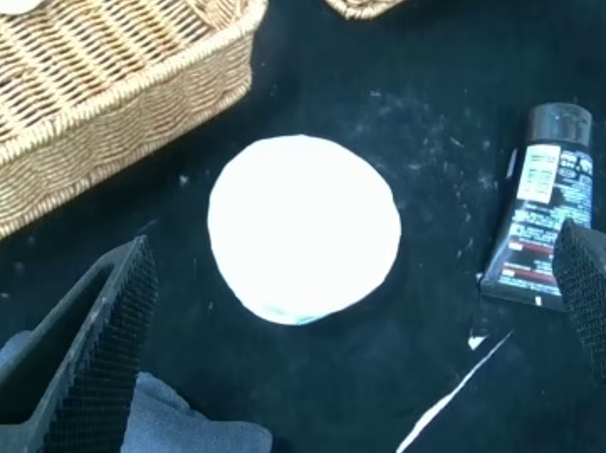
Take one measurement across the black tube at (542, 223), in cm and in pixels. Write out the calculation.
Real size ≈ 12.9 cm
Edges: (523, 301), (572, 104)
Size in pixels = √((572 - 523)² + (301 - 104)²) = 203 px
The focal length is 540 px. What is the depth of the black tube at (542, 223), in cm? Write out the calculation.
Depth = focal length × real size / size in pixels = 540 × 12.9 / 203 = 34.3 cm
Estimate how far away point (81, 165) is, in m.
0.288
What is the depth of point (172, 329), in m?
0.295
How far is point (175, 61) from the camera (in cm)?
27.7
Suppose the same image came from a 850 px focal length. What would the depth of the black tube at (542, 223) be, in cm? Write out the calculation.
Depth = focal length × real size / size in pixels = 850 × 12.9 / 203 = 54.0 cm
